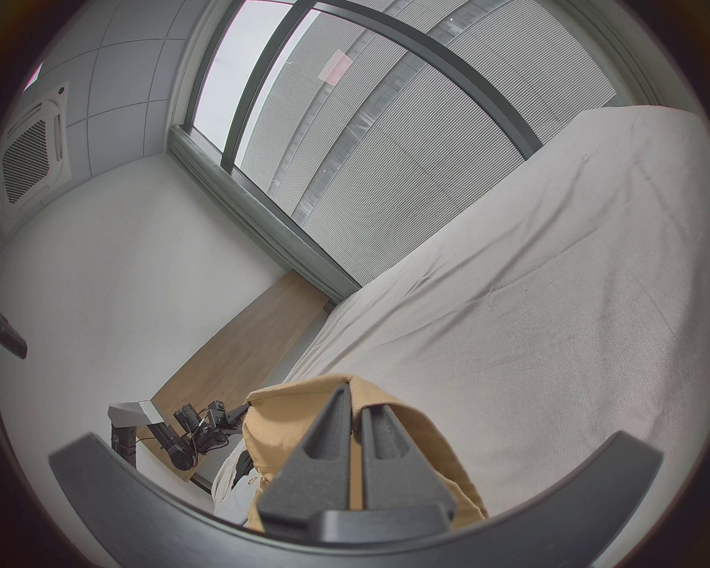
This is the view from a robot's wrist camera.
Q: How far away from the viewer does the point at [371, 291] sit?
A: about 105.8 cm
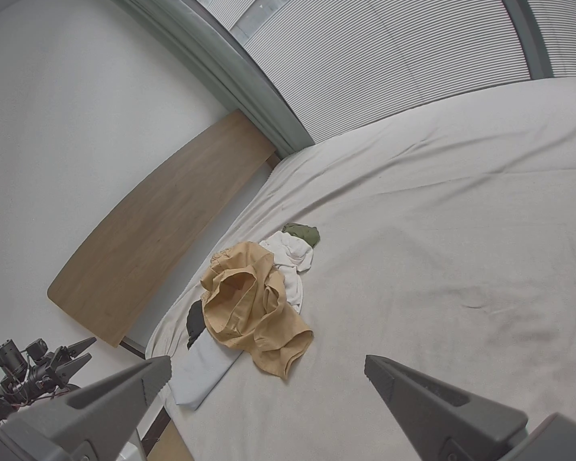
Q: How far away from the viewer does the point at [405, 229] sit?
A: about 41.0 cm
